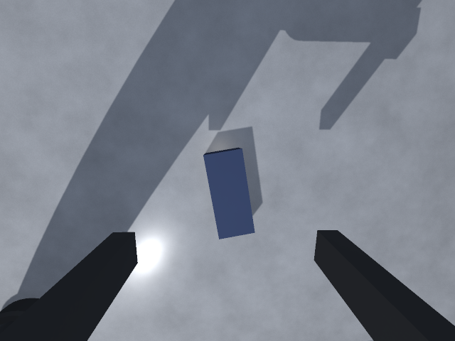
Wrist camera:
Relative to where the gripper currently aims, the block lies 0.5 cm right and 0.7 cm up.
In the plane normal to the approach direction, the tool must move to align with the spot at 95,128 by 13.7 cm left and 7.0 cm up.
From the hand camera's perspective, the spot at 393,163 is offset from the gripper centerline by 2.9 cm up.
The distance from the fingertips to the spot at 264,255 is 14.5 cm.
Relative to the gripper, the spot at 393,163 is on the right.
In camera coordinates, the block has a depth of 18.2 cm.
